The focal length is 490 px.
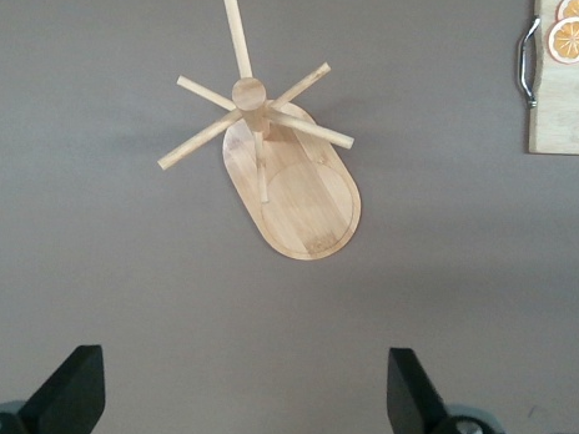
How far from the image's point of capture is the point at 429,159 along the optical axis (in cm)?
64.0

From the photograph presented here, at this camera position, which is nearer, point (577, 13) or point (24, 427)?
point (24, 427)

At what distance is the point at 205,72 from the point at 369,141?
23.3 centimetres

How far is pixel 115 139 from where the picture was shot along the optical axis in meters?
0.62

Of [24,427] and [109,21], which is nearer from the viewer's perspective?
[24,427]

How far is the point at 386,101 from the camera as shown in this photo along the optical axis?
0.63 metres

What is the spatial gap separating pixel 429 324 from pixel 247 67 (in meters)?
0.45

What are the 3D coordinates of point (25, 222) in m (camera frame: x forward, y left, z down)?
(0.628, 0.349, 0.007)

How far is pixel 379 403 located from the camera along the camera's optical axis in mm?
668

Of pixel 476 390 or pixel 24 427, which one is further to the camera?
pixel 476 390

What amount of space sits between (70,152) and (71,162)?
1.3 cm

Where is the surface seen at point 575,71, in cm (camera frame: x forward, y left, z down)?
(62.0, -36.9, -18.7)

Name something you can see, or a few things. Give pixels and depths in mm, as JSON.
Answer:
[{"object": "tree", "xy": [303, 188], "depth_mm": 629}]

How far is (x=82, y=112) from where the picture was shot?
61.8 cm

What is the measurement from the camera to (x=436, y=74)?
63.0 centimetres

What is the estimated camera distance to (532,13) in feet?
2.05

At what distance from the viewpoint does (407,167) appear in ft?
2.10

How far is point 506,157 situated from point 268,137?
31.5 cm
